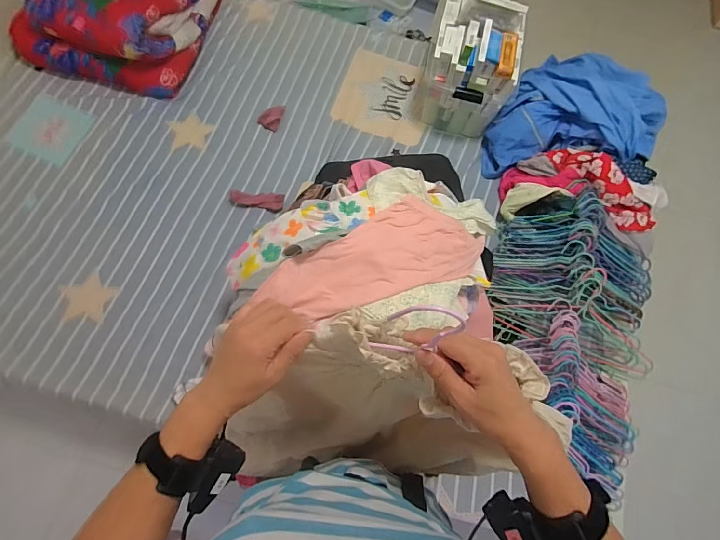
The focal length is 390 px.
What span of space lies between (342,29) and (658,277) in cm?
181.4

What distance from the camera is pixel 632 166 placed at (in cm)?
118.4

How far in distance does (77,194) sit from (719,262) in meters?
2.41

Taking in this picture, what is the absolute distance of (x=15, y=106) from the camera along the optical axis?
1284 mm

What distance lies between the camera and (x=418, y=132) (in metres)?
1.35

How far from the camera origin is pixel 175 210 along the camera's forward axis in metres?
1.20

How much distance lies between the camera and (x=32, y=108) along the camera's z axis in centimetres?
128.9

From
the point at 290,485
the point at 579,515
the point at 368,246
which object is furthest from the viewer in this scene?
the point at 368,246

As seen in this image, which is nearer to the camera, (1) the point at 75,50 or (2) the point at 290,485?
(2) the point at 290,485

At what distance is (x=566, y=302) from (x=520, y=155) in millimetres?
491

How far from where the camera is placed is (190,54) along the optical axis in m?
1.37

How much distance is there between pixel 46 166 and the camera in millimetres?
1225

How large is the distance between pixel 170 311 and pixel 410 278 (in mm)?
728

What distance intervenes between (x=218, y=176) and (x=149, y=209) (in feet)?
0.77

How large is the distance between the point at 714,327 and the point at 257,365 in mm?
1961

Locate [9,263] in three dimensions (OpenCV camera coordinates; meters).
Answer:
(-1.003, -0.017, 1.109)

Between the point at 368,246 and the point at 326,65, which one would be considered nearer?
the point at 368,246

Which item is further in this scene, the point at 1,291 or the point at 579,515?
the point at 1,291

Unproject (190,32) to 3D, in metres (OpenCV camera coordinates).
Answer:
(-0.567, -0.795, 1.296)

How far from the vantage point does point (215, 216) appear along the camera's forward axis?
1.19 meters

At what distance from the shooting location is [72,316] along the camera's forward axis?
1.06 m

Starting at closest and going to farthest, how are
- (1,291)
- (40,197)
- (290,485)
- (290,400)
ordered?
(290,485), (290,400), (1,291), (40,197)

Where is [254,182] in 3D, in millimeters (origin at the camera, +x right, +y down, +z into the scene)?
(-337, -281, 1238)
